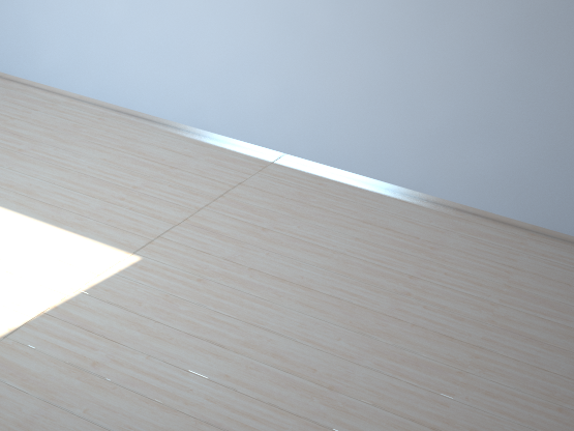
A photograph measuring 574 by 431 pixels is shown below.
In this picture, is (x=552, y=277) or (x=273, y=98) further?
(x=273, y=98)

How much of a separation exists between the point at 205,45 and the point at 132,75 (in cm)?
63

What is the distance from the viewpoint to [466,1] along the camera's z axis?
5410mm

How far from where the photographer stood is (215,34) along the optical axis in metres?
6.08

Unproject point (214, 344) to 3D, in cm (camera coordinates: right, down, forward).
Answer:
(-31, 54, 389)

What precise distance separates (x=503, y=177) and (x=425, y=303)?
141 centimetres

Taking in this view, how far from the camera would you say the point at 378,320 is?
4.33 m

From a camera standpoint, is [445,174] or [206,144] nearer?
[445,174]

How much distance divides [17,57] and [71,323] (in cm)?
354

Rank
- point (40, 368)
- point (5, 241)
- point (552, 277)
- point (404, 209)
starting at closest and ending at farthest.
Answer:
point (40, 368), point (5, 241), point (552, 277), point (404, 209)

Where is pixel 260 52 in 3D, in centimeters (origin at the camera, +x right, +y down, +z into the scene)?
(-18, -107, 600)

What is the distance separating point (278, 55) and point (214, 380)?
287cm

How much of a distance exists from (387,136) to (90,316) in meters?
2.60

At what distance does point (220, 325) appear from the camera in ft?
13.3

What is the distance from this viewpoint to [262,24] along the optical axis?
593 cm

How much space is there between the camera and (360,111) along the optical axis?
19.2 ft

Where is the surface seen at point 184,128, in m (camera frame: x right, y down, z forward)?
(-0.72, -0.61, 6.40)

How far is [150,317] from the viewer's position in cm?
400

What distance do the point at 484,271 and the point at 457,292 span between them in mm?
357

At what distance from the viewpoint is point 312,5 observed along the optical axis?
5.77 m

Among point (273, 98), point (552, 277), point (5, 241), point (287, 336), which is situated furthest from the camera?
point (273, 98)

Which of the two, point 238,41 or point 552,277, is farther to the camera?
point 238,41

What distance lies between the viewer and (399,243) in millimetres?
5188
